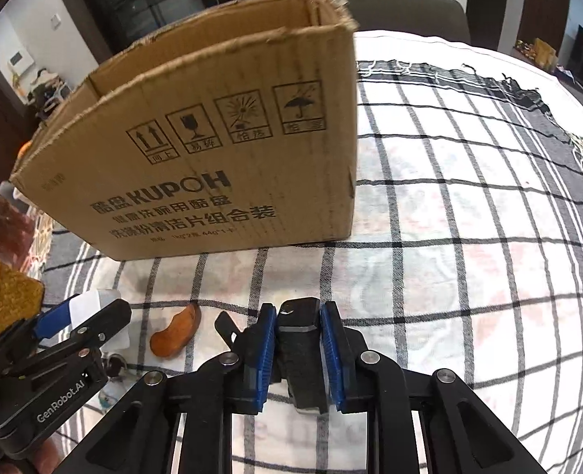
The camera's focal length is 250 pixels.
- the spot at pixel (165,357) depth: 17.1 centimeters
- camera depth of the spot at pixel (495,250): 16.1 centimeters
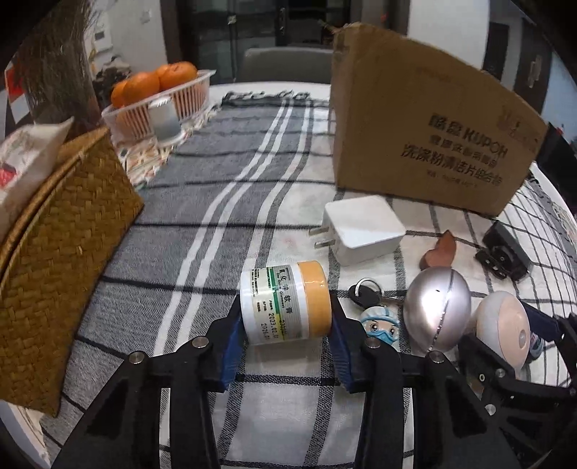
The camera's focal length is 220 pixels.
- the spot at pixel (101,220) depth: 13.9 centimeters
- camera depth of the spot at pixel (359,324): 8.9 centimeters
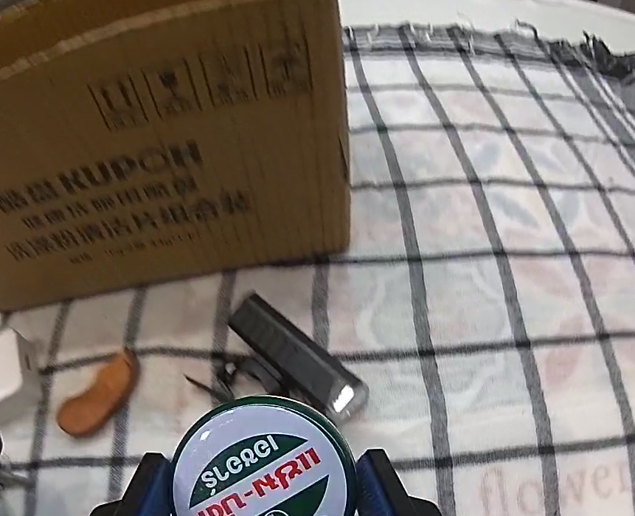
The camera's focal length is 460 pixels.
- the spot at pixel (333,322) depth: 23.1 centimeters
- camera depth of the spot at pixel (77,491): 18.0 centimeters
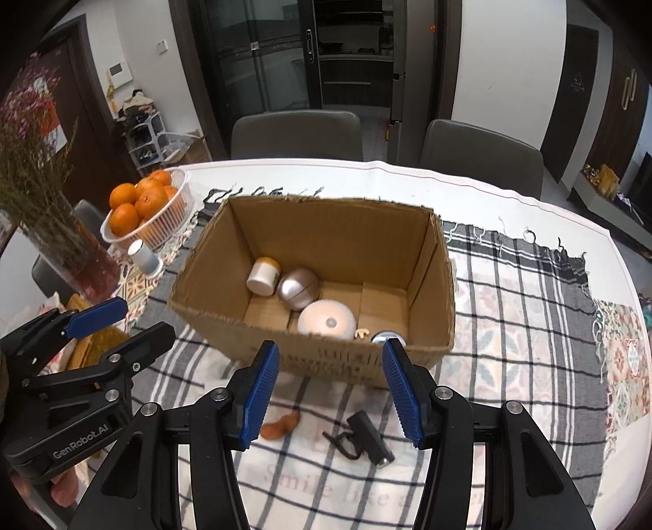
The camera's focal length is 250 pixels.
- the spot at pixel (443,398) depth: 7.5 centimeters
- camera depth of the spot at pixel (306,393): 28.1 centimeters
